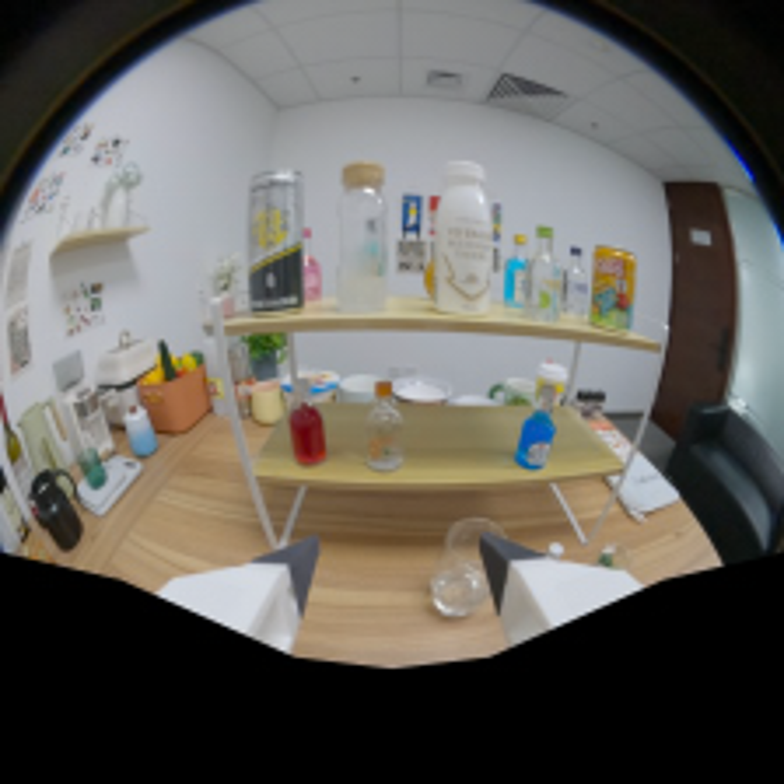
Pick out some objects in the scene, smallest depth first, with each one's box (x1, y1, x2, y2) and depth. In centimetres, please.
black and silver can: [248, 172, 304, 312], 21.3 cm
orange can: [588, 245, 637, 332], 23.3 cm
white bottle: [434, 161, 494, 315], 23.8 cm
clear glass bottle: [532, 224, 564, 322], 24.6 cm
clear glass bottle: [336, 161, 388, 312], 24.9 cm
clear glass: [430, 518, 508, 616], 25.2 cm
clear glass bottle: [368, 382, 402, 472], 30.6 cm
blue bottle: [514, 385, 556, 469], 30.8 cm
red bottle: [290, 392, 326, 466], 31.0 cm
clear glass bottle: [564, 248, 592, 322], 33.1 cm
clear glass bottle: [504, 234, 528, 315], 33.6 cm
clear glass bottle: [304, 228, 322, 301], 34.8 cm
two-tier wooden shelf: [206, 298, 662, 546], 36.9 cm
blue bottle: [122, 406, 158, 458], 53.0 cm
orange basket: [136, 364, 210, 434], 62.0 cm

